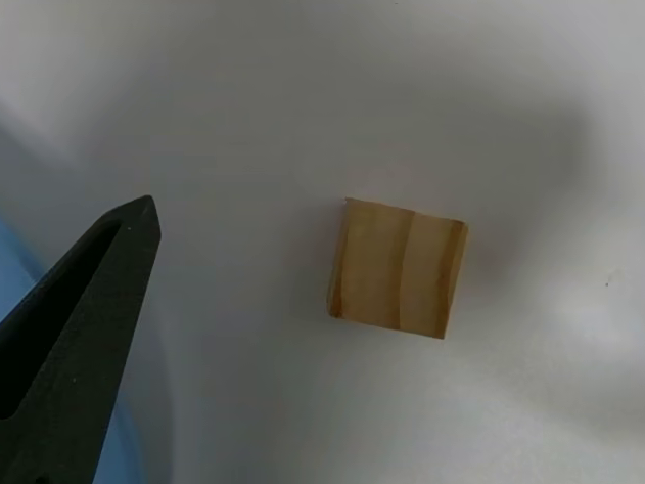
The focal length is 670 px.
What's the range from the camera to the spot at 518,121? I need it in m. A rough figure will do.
About 0.16 meters
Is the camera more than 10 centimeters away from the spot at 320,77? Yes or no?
Yes
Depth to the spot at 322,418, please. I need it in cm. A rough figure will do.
About 16 centimeters
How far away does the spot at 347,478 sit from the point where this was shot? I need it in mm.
About 164 millimeters
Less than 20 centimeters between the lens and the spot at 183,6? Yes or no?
Yes
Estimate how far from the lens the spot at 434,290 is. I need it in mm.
About 136 millimeters
